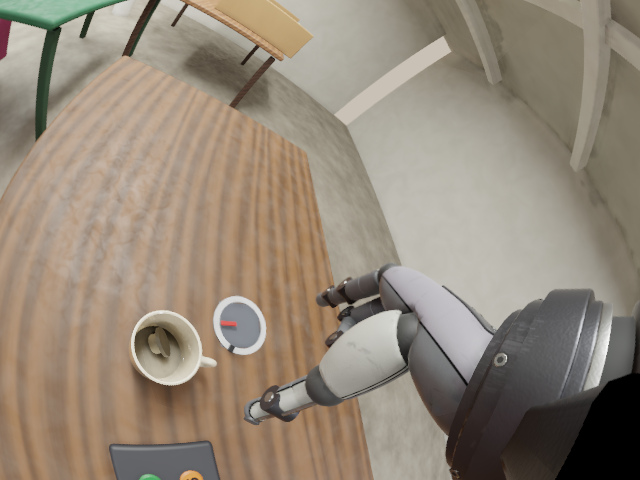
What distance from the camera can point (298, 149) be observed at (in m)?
1.01

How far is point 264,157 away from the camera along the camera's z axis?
78.8 centimetres

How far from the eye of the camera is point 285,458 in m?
0.34

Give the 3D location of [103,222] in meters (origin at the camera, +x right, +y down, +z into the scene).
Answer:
(-0.392, -0.032, 0.312)

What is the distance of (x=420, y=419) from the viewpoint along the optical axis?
206.2 centimetres

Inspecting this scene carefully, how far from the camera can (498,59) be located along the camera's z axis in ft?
7.62

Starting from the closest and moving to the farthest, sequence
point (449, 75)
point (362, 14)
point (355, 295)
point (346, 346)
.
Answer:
point (346, 346)
point (355, 295)
point (362, 14)
point (449, 75)

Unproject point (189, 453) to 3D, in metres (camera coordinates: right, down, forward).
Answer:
(-0.207, 0.338, 0.235)

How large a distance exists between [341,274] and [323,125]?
9.835 ft

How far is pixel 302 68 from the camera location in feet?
12.79

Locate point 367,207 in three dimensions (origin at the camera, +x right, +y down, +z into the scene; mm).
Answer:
(723, -495, 3606)

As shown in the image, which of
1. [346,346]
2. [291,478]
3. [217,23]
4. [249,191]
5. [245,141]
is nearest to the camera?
[346,346]

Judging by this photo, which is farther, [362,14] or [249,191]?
[362,14]

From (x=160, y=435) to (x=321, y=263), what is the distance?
62.5cm

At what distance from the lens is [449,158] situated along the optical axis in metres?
3.40

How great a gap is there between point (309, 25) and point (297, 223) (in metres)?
4.46

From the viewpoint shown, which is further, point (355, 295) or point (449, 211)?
point (449, 211)

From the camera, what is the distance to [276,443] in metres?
0.36

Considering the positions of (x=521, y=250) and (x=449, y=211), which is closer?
(x=521, y=250)

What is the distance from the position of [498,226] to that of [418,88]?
337.5cm

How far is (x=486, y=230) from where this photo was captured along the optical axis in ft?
9.14

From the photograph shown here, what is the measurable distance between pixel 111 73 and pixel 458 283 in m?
3.72

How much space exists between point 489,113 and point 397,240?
9.148ft
